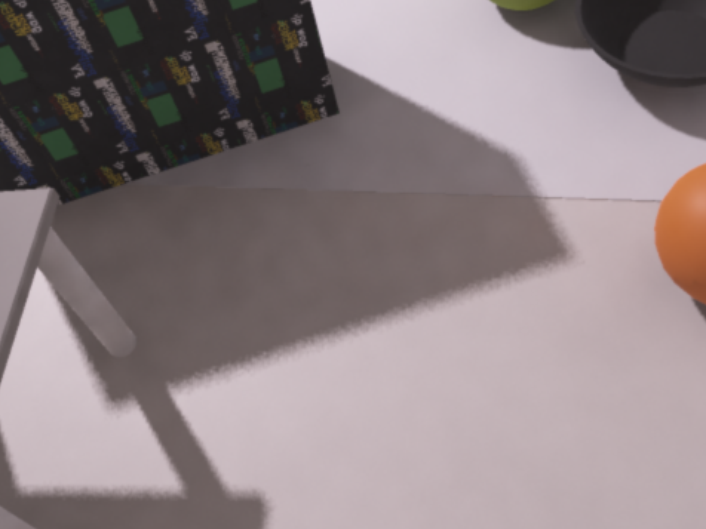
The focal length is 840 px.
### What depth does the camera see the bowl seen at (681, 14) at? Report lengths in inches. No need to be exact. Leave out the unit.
20

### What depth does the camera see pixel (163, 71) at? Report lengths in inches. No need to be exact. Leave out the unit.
18

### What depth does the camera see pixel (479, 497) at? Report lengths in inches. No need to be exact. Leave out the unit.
15

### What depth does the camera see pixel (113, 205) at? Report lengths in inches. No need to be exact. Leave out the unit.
20

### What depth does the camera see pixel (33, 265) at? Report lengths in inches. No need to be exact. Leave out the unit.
13

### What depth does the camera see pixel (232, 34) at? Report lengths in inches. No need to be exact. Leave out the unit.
17

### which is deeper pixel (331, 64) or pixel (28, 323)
pixel (331, 64)

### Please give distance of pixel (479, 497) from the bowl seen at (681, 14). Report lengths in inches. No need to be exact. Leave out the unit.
12

